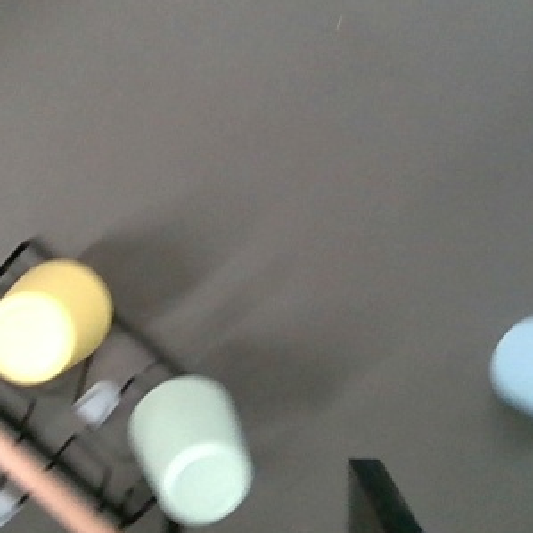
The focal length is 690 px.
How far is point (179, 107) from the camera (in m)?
0.557
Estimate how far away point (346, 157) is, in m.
0.563
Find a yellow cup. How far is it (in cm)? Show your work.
Pixel: (50, 319)
Endpoints: (13, 285), (78, 361)
Size in the image = √((78 - 13)² + (361 - 285)²) = 100 px
Actual size ≈ 6.2 cm
Depth = focal length × actual size / size in the image = 690 × 6.2 / 100 = 42.8 cm
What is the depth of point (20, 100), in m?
0.556
